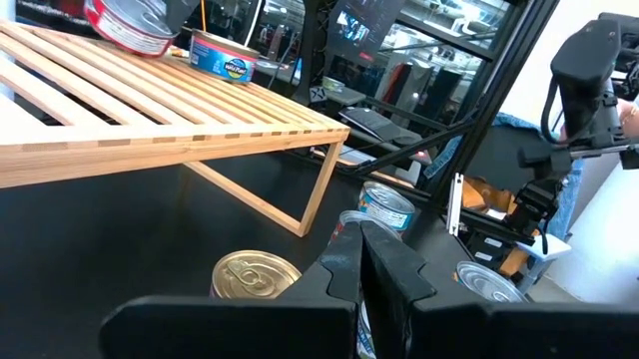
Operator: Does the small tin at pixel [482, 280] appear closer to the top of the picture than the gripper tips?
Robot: no
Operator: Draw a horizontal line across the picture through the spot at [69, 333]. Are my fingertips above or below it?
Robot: above
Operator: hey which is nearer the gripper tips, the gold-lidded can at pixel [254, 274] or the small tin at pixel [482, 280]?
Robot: gold-lidded can
